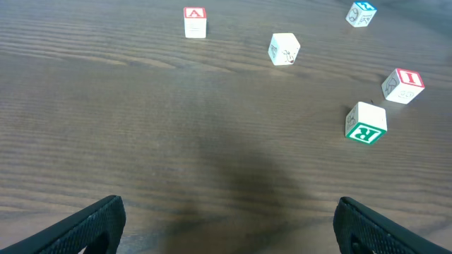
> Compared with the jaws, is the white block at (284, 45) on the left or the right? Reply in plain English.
Measured against the claw, the white block at (284, 45) lies right.
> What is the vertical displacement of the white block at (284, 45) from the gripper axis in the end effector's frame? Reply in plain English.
In the gripper frame, the vertical correction needed to align with the white block at (284, 45) is 3.7 centimeters up.
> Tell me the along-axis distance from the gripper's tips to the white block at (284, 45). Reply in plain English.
Projected onto the approach axis, the distance from the fingertips to the white block at (284, 45) comes to 24.2 centimeters.
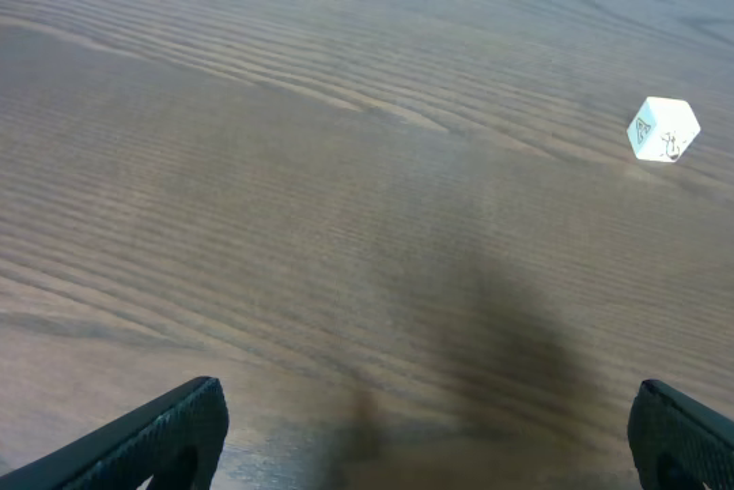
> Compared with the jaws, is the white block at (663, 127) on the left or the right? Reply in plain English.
Measured against the claw, the white block at (663, 127) lies right.
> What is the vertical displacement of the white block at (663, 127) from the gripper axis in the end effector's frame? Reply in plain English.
In the gripper frame, the vertical correction needed to align with the white block at (663, 127) is 1.6 centimeters up.
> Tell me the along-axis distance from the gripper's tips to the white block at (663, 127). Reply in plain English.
Projected onto the approach axis, the distance from the fingertips to the white block at (663, 127) comes to 22.0 centimeters.
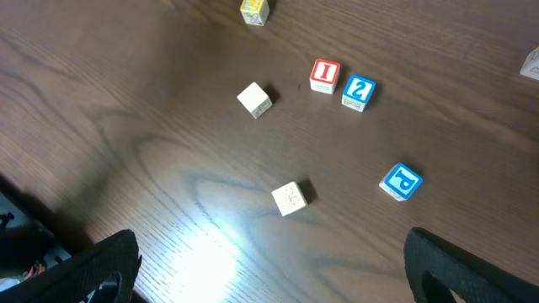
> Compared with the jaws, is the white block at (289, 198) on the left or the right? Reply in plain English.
Measured against the claw, the white block at (289, 198) lies right.
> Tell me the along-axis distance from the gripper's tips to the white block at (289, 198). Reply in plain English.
Projected onto the approach axis, the distance from the fingertips to the white block at (289, 198) comes to 18.9 centimeters.
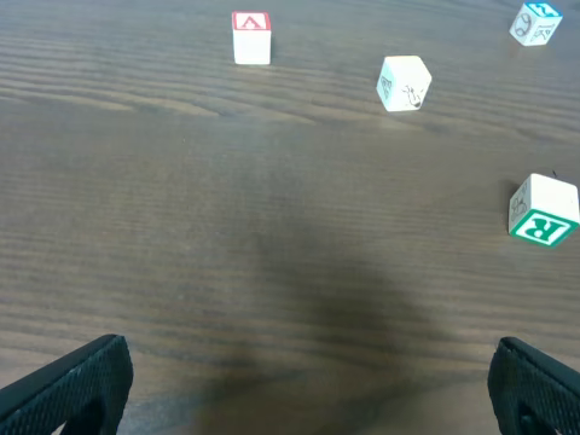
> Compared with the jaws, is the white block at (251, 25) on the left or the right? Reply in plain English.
Measured against the claw, the white block at (251, 25) lies left.
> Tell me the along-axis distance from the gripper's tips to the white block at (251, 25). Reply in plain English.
Projected onto the approach axis, the distance from the fingertips to the white block at (251, 25) comes to 27.6 centimeters.
